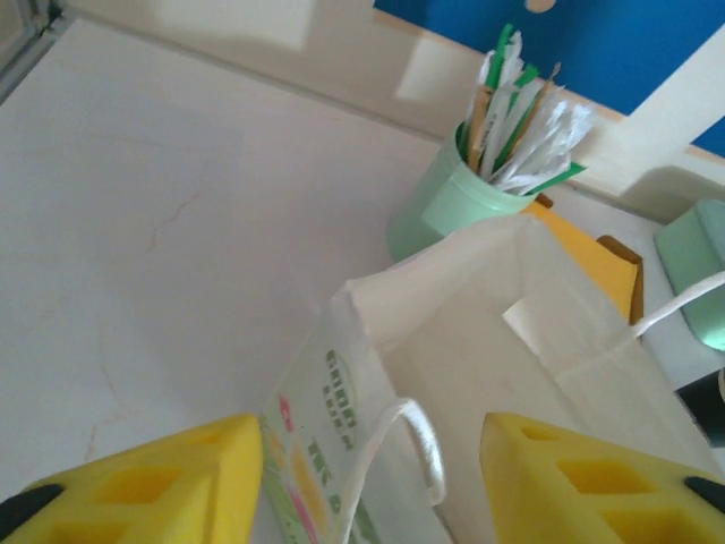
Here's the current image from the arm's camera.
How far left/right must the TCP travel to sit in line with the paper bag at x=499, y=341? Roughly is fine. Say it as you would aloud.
Right seven centimetres
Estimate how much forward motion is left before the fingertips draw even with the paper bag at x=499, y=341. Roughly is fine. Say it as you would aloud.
Fourteen centimetres
